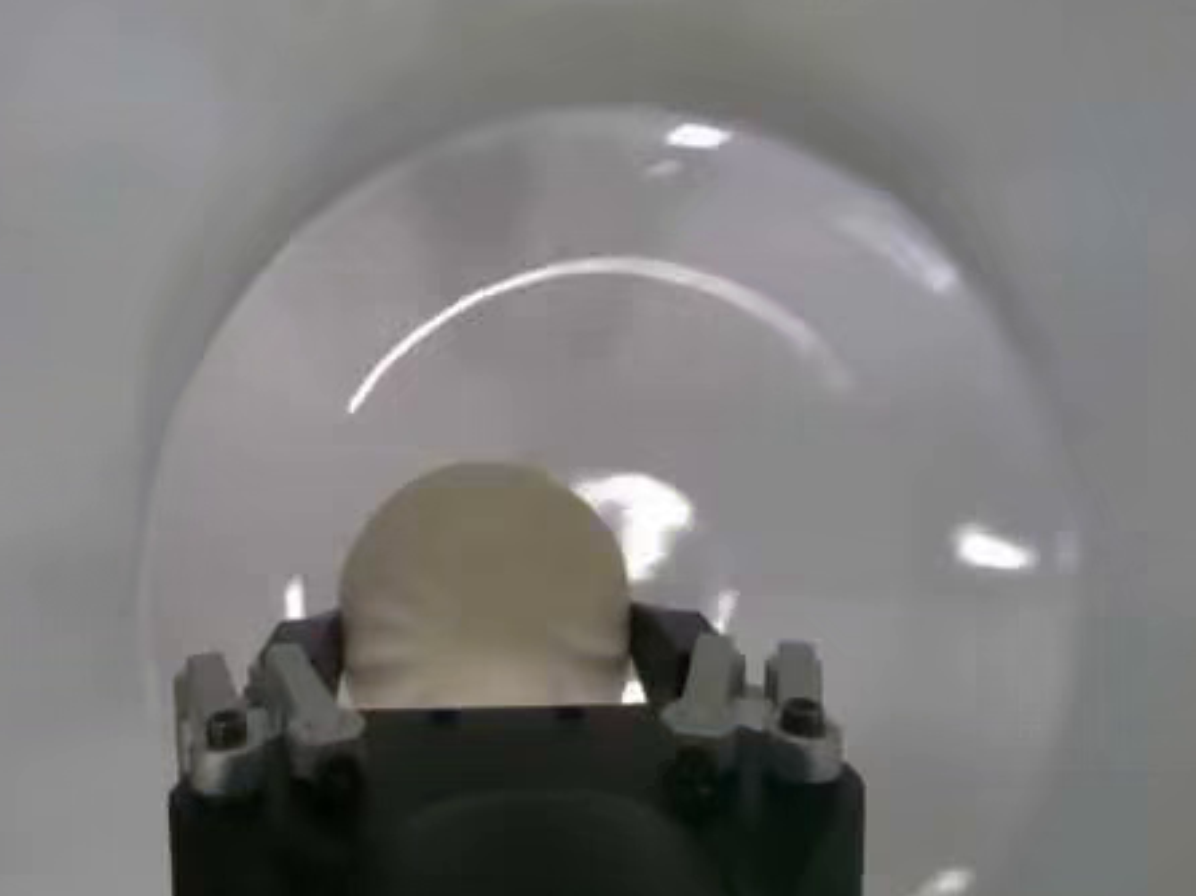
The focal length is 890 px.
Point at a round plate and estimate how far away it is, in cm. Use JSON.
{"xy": [612, 299], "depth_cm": 31.5}
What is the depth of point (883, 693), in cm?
32.3
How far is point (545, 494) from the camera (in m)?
0.235
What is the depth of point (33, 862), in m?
0.307
